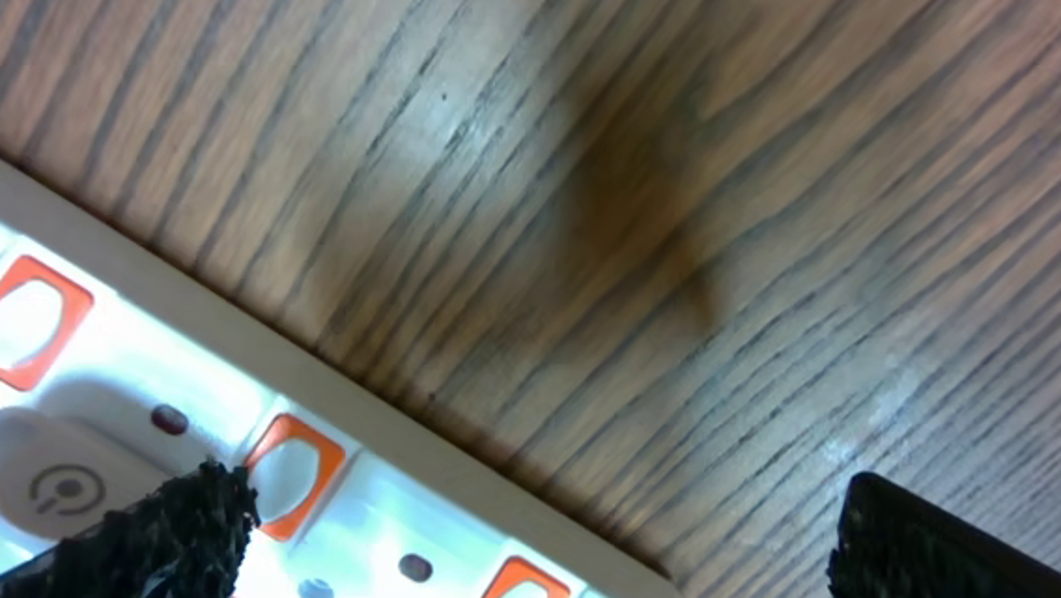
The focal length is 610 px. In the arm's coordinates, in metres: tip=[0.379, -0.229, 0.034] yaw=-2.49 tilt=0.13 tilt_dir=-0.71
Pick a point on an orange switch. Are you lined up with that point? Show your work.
Orange switch: pixel (17, 335)
Going straight down, the gripper lands at: (554, 388)
Offset right in the image ≈ -0.096 m
Offset up in the image ≈ 0.019 m
Image right, in the arm's axes = (cos(yaw), sin(yaw)) = (cos(-2.49), sin(-2.49)) = (-0.795, -0.606)
Image up, in the arm's axes = (-sin(yaw), cos(yaw)) = (0.606, -0.795)
Move = offset right · image right + offset up · image up = -0.096 · (-0.795, -0.606) + 0.019 · (0.606, -0.795) = (0.088, 0.043) m
New position = tip + move = (0.379, -0.229) + (0.088, 0.043) = (0.467, -0.186) m
Length of the move = √(0.088² + 0.043²) = 0.098 m
Lined up (within 0.02 m)? 0.098 ≥ 0.02, so no
